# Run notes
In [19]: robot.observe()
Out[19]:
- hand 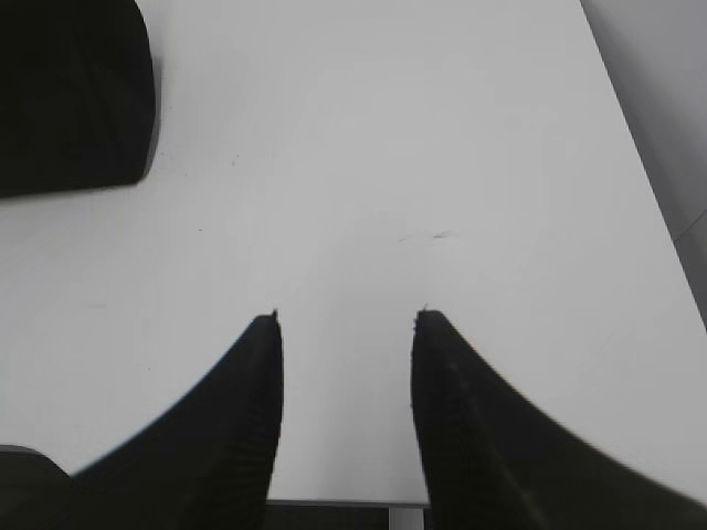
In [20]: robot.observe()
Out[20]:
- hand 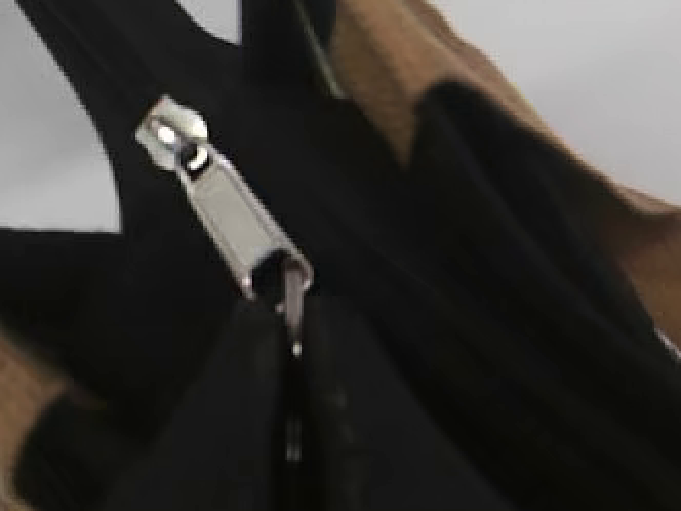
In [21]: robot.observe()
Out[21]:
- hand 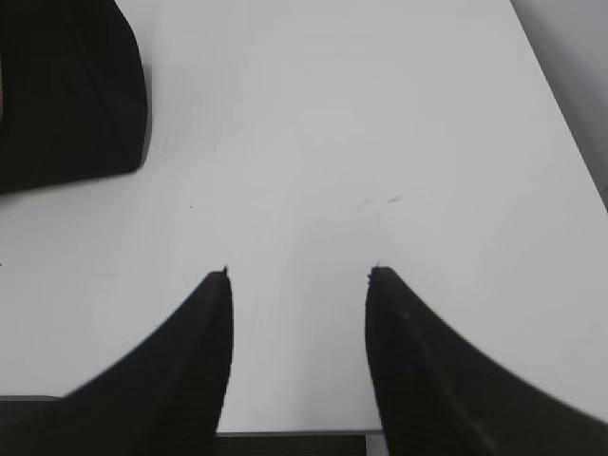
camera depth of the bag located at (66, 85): 34 centimetres
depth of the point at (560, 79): 50 centimetres
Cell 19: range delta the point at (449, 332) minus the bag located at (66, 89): -23 centimetres
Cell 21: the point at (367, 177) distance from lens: 40 centimetres
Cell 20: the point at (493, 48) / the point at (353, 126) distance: 20 centimetres
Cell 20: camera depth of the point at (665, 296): 26 centimetres
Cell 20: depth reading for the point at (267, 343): 11 centimetres
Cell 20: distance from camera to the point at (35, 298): 14 centimetres
